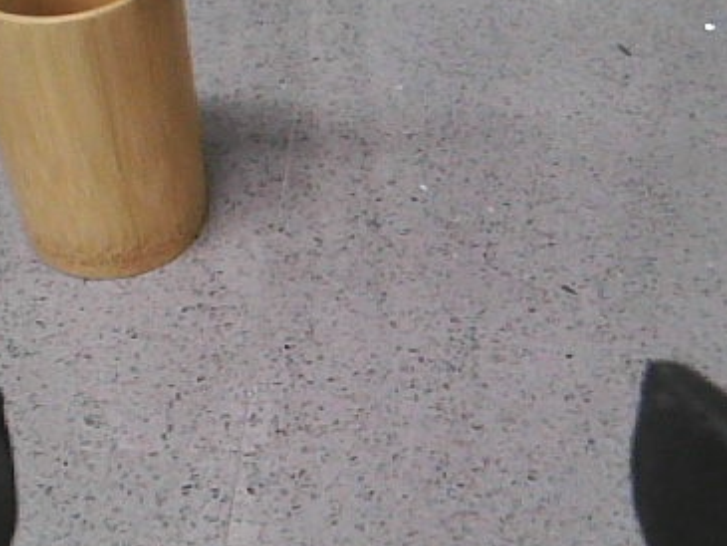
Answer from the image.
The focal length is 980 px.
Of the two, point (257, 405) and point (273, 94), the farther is point (273, 94).
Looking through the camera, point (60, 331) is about 37.7 centimeters away.
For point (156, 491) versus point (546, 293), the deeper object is point (546, 293).
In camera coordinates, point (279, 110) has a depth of 46.8 centimeters.
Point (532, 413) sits 36.3 centimeters from the camera.
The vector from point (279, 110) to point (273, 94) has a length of 1.3 centimeters.
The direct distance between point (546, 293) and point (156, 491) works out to 16.9 centimeters.
